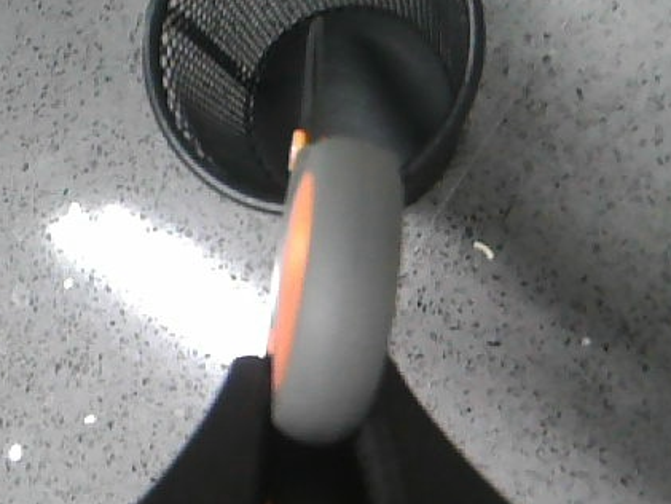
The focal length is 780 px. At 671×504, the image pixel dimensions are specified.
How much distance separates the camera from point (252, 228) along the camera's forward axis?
0.963 feet

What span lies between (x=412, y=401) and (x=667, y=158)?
0.213 metres

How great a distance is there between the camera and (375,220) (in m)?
0.079

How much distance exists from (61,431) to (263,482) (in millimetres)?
242

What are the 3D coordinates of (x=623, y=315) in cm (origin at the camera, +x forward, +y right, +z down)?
(27.6, 9.9, 2.1)

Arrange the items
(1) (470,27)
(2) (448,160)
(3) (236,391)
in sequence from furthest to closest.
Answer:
(2) (448,160) > (1) (470,27) > (3) (236,391)

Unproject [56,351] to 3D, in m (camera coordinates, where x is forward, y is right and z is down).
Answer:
(0.303, -0.108, 0.038)

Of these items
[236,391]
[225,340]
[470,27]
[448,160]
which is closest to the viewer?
[236,391]

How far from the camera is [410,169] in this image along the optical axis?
0.191m

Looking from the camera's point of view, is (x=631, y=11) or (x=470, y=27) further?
(x=631, y=11)

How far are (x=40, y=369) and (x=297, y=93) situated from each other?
0.476 ft

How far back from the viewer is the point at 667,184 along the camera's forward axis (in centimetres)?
27.5

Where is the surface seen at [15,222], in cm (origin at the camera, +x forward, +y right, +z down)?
(30.7, -12.7, -1.2)

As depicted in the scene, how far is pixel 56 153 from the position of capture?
30.5 cm

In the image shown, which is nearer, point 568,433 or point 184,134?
point 184,134

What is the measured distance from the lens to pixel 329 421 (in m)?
0.084

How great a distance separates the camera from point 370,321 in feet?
0.256

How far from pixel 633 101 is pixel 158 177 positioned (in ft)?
0.580

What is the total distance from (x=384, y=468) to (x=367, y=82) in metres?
0.220

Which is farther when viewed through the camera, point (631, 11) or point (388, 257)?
point (631, 11)

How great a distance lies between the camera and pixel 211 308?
0.295 meters

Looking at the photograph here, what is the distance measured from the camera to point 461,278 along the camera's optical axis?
0.283 metres

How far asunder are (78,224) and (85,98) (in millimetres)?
50
